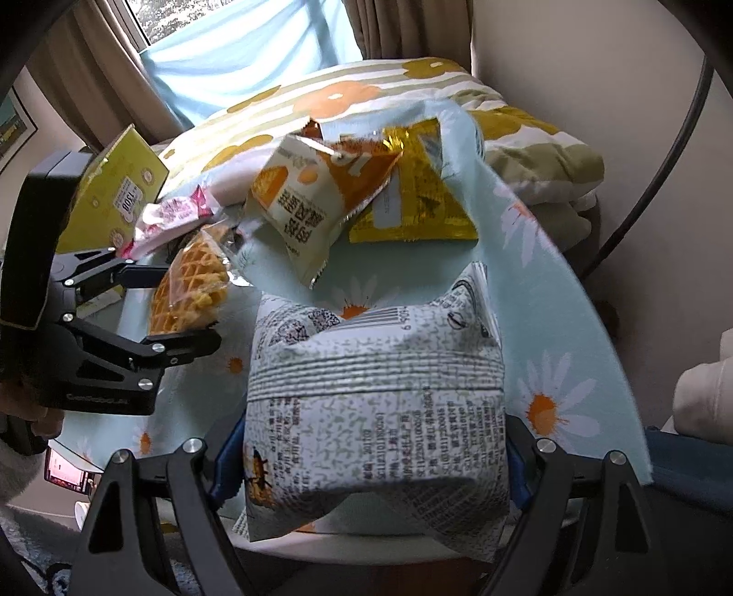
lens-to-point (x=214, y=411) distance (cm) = 16.1
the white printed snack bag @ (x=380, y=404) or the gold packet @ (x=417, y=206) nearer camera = white printed snack bag
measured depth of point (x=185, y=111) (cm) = 102.6
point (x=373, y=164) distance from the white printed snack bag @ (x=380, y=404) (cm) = 14.6
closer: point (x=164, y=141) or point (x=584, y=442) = point (x=584, y=442)
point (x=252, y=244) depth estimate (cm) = 22.1
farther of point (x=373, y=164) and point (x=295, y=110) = point (x=295, y=110)
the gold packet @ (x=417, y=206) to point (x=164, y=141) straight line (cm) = 169.2
